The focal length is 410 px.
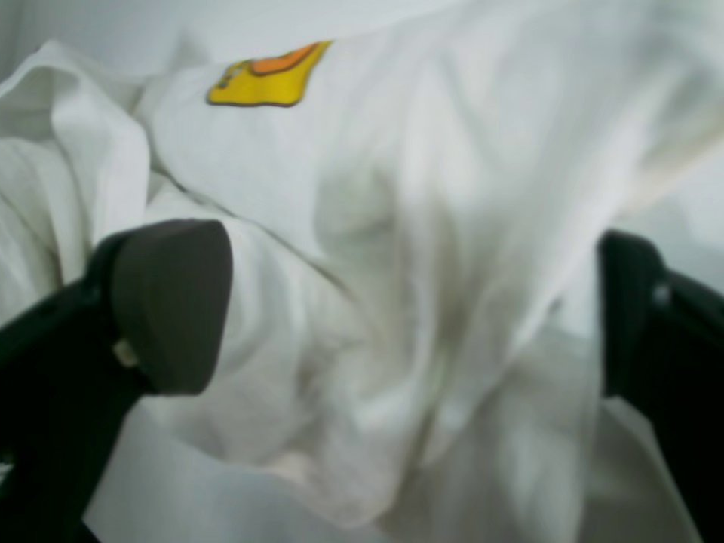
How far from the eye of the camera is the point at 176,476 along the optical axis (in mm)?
263

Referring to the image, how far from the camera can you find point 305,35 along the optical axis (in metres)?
0.211

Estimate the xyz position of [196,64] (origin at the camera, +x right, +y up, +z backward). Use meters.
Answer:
(-0.109, 0.138, -0.282)

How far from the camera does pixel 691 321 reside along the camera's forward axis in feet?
0.184

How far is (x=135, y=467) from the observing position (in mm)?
300

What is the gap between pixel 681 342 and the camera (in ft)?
0.187

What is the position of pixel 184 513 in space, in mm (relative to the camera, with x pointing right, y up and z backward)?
(-106, -146, -254)

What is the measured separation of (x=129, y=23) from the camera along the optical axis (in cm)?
36.3

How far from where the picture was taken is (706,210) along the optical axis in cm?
10.1

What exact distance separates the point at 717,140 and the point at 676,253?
3.1 centimetres

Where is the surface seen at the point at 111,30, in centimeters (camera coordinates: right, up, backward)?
(-22.6, 21.9, -38.8)

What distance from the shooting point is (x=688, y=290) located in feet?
0.195

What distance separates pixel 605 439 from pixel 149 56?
384 mm

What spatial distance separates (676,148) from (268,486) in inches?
8.32

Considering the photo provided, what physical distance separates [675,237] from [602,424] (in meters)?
0.055

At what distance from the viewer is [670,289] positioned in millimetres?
60
